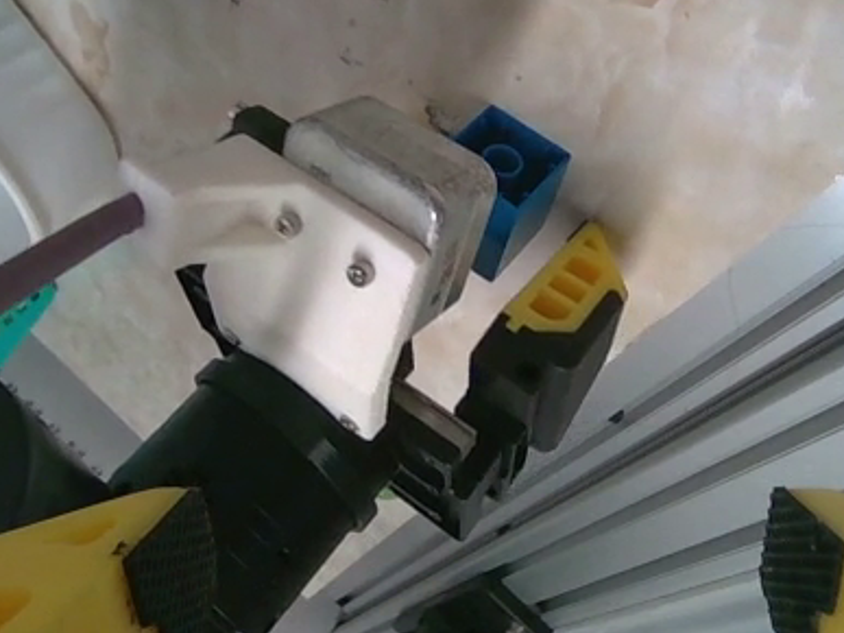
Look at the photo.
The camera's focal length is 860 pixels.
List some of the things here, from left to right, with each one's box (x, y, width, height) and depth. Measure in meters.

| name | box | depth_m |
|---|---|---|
| blue toy block | [454, 105, 117, 174] | 0.268 |
| yellow toy block | [504, 223, 124, 111] | 0.244 |

